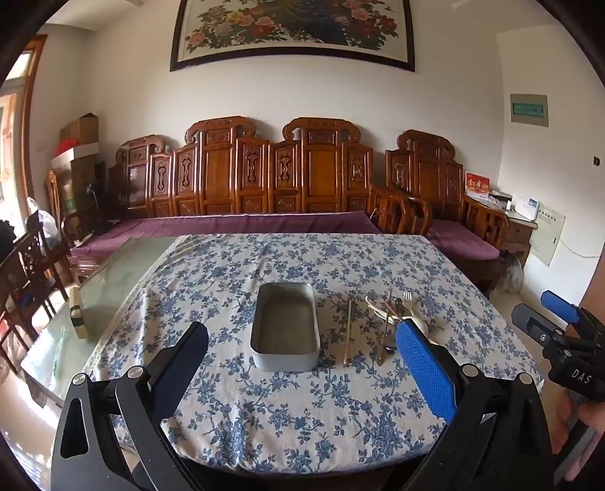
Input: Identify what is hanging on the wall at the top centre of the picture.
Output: It is a framed picture of colourful flowers.
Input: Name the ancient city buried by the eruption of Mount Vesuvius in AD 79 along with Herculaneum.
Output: Pompeii
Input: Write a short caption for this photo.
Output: Robot grippers over a dining table
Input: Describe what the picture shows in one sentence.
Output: Gripper jaws reach towards a cloth-covered table with a metal container and some utensils on it, in a room with carved wooden seating.
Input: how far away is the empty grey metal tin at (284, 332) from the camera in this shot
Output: 0.47 m
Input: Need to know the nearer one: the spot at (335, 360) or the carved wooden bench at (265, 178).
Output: the spot at (335, 360)
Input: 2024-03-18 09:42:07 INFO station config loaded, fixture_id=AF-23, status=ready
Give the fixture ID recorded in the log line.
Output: AF-23
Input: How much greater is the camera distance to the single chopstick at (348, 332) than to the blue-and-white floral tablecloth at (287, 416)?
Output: 0.16 m
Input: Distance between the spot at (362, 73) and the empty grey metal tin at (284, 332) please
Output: 1.70 m
